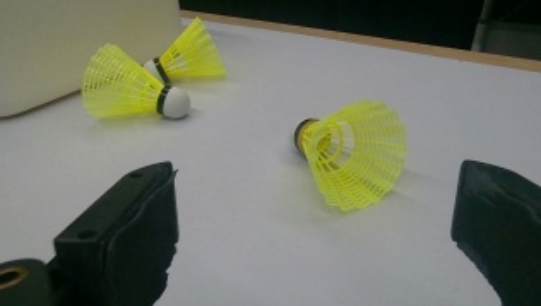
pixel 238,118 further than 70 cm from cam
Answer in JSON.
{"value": false}

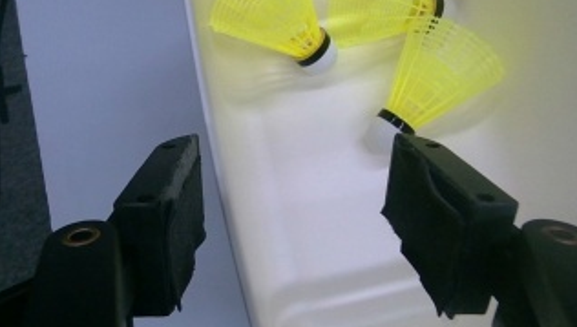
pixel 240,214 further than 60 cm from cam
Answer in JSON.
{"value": false}

